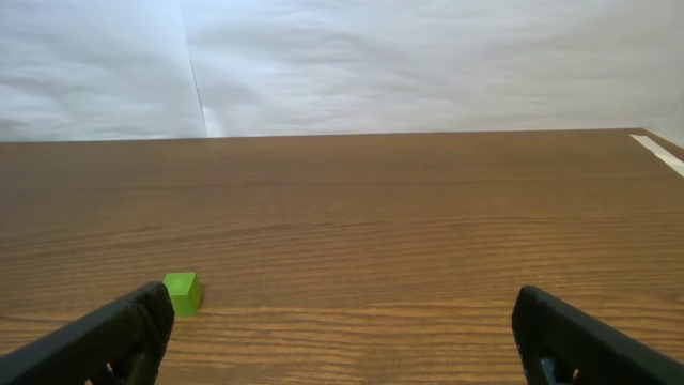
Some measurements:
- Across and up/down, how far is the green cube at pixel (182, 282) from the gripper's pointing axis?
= 14.1 cm left, 13.7 cm down
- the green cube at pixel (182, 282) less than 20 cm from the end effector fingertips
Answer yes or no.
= No
